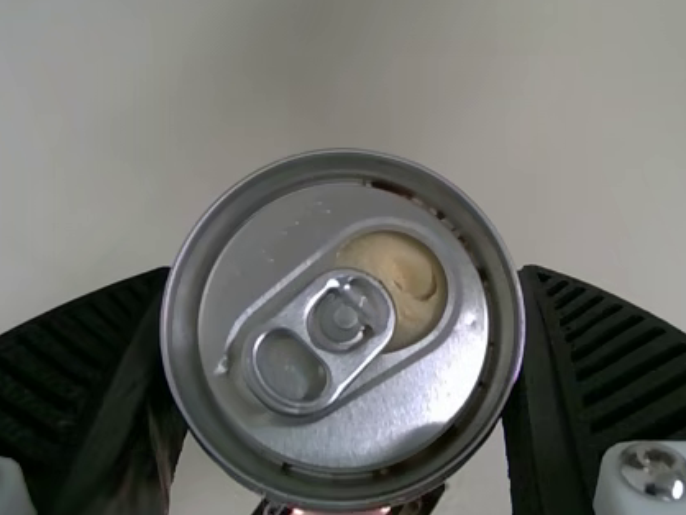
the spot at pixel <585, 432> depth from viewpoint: 8 cm
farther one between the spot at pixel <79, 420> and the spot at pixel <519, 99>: The spot at pixel <519, 99>
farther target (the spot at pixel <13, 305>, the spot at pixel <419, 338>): The spot at pixel <13, 305>
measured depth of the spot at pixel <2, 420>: 8 cm
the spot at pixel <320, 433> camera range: 10 cm
